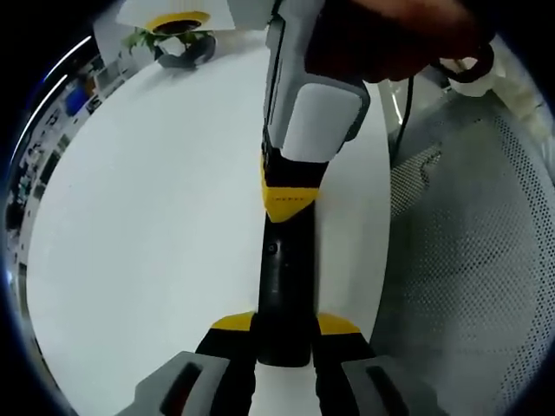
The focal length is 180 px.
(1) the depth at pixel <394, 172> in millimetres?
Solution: 178
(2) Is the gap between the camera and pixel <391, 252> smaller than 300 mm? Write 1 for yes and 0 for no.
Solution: 1
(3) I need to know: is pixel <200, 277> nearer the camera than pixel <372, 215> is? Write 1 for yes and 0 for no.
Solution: 1
